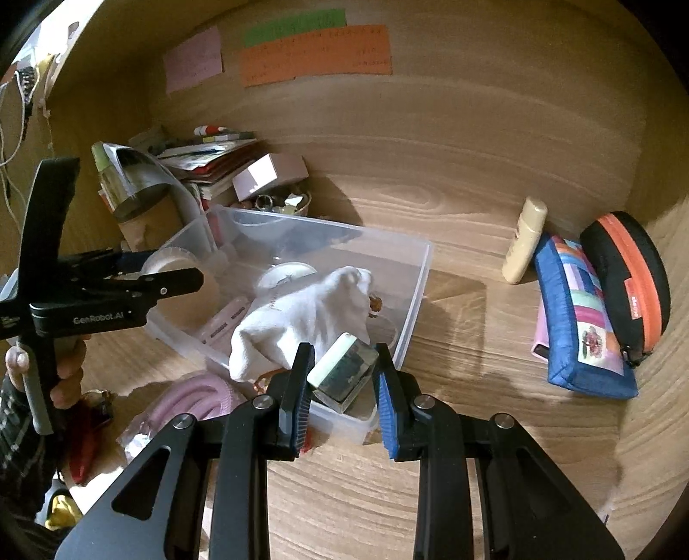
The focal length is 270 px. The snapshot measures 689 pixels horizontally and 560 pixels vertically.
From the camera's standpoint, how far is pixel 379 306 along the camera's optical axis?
20.9cm

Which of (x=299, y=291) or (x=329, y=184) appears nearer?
(x=299, y=291)

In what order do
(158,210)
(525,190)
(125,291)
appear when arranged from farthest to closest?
(158,210) → (525,190) → (125,291)

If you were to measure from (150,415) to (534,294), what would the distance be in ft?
1.343

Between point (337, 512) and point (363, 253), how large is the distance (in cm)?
21.8

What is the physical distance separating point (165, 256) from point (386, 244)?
0.198m

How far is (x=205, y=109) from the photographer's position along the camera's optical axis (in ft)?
1.018

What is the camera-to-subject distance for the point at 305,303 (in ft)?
0.465

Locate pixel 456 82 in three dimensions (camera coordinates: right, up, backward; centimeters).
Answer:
(11.9, 20.9, -19.4)

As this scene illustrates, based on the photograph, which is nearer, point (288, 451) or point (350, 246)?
point (288, 451)

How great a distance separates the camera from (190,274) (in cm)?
17.4

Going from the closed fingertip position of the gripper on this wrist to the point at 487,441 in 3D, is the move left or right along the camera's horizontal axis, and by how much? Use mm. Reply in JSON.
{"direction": "right", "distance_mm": 41}

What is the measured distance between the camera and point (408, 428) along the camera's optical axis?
0.067 m

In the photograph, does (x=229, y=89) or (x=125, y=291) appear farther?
(x=229, y=89)

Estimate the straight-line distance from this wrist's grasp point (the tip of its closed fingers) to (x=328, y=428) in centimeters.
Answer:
7.0

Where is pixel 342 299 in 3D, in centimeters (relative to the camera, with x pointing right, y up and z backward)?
(0.2, -0.8, -16.1)

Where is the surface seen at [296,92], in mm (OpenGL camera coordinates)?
(-54, 239, -263)

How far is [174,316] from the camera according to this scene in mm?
185

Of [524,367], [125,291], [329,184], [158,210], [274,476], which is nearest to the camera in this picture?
[125,291]

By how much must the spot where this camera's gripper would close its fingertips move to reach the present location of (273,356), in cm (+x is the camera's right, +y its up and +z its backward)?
(-3.7, -0.1, -0.8)

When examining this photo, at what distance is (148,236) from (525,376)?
42.7 cm

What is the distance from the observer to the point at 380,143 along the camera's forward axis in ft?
0.910

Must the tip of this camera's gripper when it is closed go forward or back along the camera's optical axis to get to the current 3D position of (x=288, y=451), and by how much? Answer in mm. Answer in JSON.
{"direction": "back", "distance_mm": 65}

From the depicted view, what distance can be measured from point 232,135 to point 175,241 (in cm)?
16.3

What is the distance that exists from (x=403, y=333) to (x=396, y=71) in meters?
0.263

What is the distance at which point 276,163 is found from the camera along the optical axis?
27.6 cm

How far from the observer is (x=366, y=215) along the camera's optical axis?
1.147 ft
